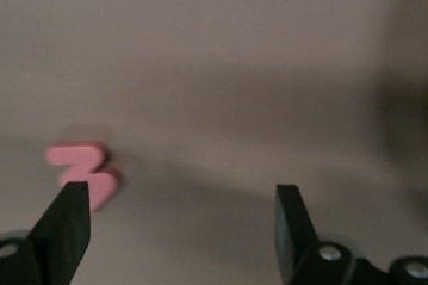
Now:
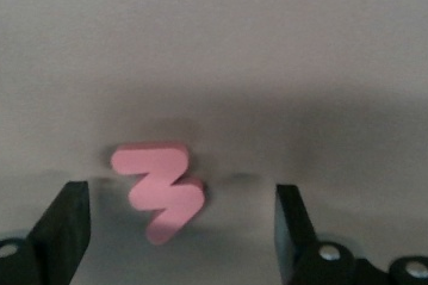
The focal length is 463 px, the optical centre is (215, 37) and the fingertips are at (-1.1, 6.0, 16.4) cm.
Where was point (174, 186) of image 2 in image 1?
[91, 174]
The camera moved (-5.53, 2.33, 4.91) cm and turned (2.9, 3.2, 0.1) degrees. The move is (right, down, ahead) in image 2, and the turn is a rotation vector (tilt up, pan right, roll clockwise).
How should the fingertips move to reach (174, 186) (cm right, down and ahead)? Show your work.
Same point in image 1: (91, 174)
Lens distortion: small
Without the rotation = (91, 174) rotated by (-2.9, -3.2, -0.1) degrees = (61, 203)
Shift in x = 61 - 174 = -113 px
Pixels from centre = 61 - 215 = -154 px
Depth = (focal length * move right - pixels from centre * move ahead) / shift = (463 * (-5.53) - (-154) * 4.91) / (-113) = (-2560.39 - (-756.14)) / (-113) = -1804.25 / (-113) = 16.0 cm
Right of the camera = (x - centre x) * depth / focal length = (174 - 215) * 16.0 / 463 = -1.4 cm
Down from the camera = (y - centre y) * depth / focal length = (186 - 37) * 16.0 / 463 = 5.1 cm
From the fingertips = (right, down, depth) - fingertips = (-1.4, 5.1, 16.0) - (-1.1, 6.0, 16.4) = (-0.3, -0.9, -0.4) cm
If I closed now, would that point be between the fingertips? yes
